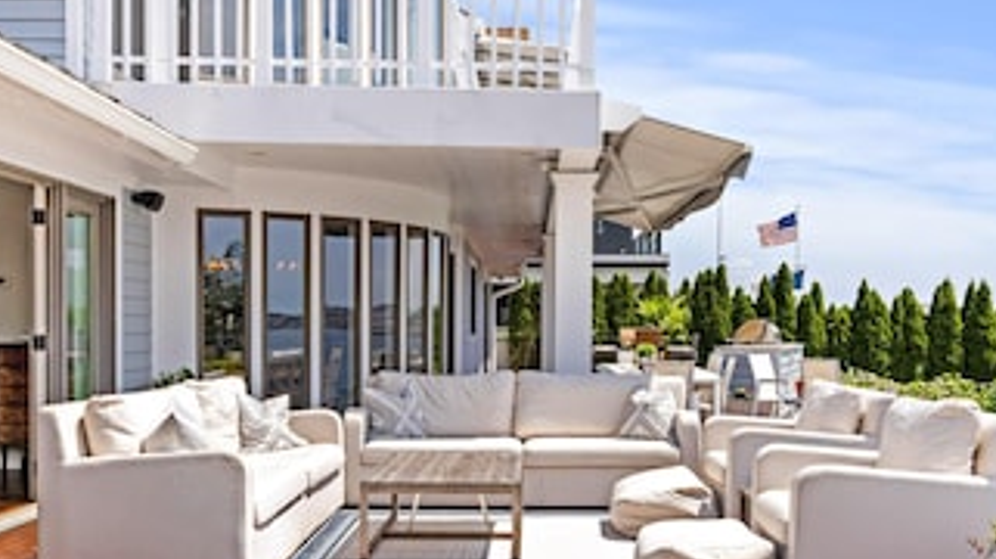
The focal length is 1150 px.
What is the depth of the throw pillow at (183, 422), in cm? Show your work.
Edge pixels: (143, 446), (214, 446)
Real span ≈ 33.5 cm
Span in pixels = 214 − 143 = 71 px
Distance from the camera = focal length × real span ÷ span in pixels = 1150 × 33.5 ÷ 71 = 542.6 cm
